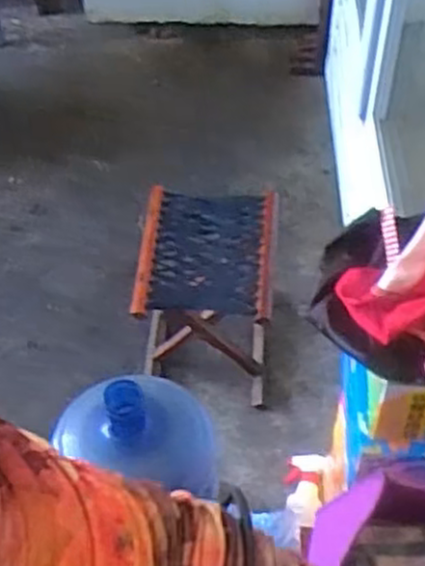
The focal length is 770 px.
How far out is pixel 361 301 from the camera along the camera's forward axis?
0.754m

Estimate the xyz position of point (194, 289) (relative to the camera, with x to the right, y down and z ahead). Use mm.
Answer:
(-33, 12, 1361)

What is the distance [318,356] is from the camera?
160.8cm

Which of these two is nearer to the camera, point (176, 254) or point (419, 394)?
point (419, 394)

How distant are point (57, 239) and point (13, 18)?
32.35 inches

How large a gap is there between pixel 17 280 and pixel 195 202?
0.526m

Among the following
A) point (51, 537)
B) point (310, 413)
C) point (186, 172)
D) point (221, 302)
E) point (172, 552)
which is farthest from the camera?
point (186, 172)

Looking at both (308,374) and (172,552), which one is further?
(308,374)

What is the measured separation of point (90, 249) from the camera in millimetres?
1783

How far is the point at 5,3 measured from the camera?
7.226 ft

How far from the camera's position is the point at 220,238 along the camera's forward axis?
140.9 cm

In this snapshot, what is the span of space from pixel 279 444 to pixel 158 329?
333 millimetres

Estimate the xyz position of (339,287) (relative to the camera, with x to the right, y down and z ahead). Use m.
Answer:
(0.127, 0.005, 0.770)

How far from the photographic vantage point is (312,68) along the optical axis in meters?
2.262

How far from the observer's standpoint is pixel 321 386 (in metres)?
1.554

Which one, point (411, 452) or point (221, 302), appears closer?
point (411, 452)

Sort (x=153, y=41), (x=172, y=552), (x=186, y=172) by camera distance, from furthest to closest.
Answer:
(x=153, y=41) → (x=186, y=172) → (x=172, y=552)

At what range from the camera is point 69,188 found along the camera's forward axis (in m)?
1.938

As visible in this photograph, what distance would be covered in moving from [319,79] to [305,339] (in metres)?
0.918

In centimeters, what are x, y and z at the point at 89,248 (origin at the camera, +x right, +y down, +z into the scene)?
(-28.7, -8.0, 178.5)

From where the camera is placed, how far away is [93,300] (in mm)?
1711

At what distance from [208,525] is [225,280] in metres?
1.042

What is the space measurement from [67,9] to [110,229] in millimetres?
791
